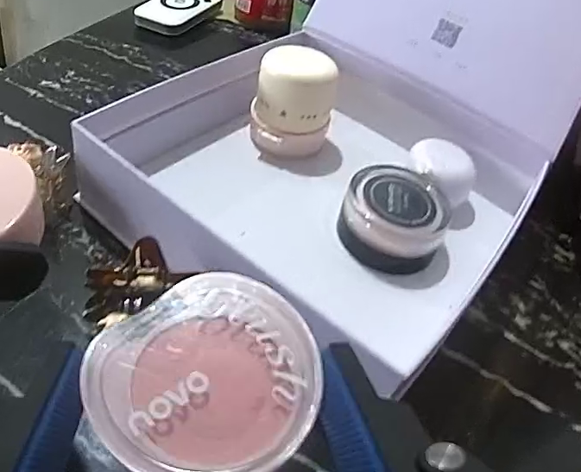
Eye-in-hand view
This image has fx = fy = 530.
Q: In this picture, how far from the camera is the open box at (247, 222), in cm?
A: 32.3
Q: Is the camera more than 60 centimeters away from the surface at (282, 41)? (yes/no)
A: no
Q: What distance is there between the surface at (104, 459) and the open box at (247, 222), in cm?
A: 16.6
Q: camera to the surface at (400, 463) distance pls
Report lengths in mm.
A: 79
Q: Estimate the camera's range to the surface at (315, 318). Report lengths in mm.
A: 217
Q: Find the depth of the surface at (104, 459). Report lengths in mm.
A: 208
